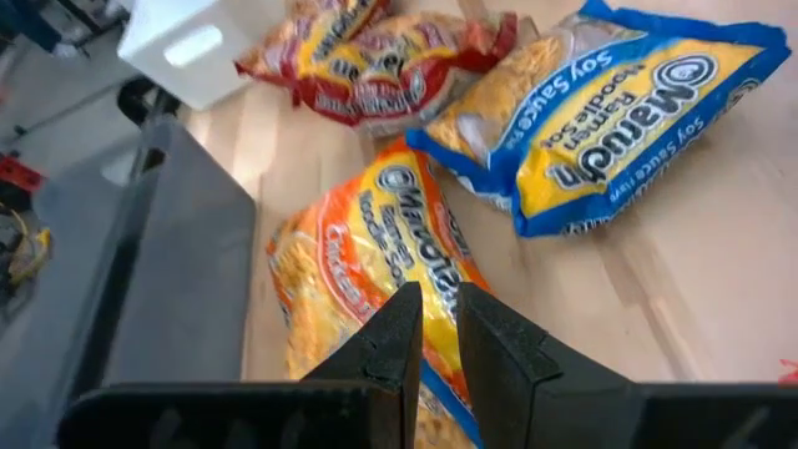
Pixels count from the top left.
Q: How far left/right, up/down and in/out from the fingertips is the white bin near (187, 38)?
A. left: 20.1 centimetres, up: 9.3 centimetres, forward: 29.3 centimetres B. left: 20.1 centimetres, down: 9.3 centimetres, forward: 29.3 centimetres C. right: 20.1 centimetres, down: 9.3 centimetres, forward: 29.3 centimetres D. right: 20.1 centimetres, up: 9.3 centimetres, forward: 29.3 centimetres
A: A
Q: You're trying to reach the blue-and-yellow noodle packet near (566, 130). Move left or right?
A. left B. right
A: B
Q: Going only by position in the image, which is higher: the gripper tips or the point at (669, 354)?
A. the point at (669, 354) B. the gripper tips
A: B
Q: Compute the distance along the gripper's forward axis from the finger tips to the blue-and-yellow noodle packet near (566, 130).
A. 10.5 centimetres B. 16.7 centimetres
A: A
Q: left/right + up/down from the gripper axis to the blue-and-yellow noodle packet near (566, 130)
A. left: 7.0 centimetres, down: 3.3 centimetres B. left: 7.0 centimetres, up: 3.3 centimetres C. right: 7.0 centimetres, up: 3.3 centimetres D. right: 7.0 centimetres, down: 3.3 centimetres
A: C
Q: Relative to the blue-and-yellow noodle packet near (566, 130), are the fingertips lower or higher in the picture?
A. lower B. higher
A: A
